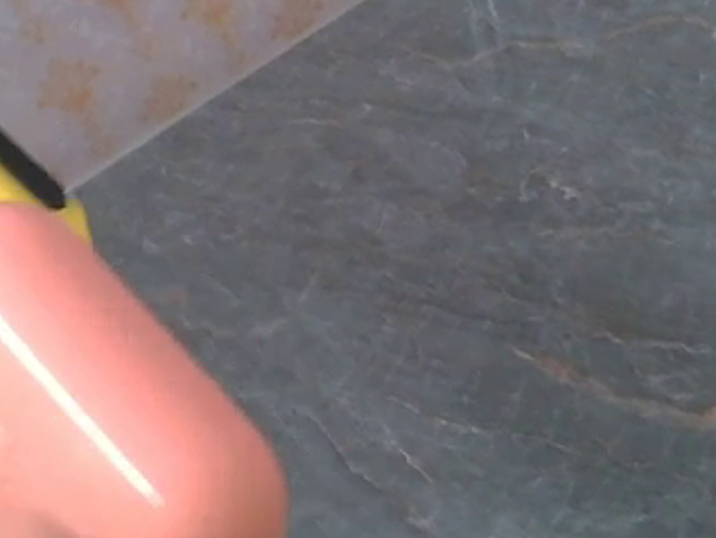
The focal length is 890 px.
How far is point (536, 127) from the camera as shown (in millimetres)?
570

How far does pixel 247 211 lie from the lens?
590 mm

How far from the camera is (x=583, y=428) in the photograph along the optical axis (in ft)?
1.37

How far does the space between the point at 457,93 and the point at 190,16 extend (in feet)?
0.88

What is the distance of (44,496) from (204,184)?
1.758 ft

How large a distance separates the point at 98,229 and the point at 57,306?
0.54 metres

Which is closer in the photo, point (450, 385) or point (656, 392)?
point (656, 392)

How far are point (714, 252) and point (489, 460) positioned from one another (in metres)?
0.16

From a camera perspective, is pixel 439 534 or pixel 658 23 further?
pixel 658 23

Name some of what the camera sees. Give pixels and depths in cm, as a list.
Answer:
- case [93, 430]: 9.7 cm

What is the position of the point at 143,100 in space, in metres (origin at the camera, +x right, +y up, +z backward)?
(-0.188, 0.147, -0.760)

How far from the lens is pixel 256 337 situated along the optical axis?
1.667ft

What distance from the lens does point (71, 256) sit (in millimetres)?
108

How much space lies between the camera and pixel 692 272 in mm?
461

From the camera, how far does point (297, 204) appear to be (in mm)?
582

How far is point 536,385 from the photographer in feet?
1.44

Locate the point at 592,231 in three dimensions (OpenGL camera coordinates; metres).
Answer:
(0.128, 0.021, -0.499)
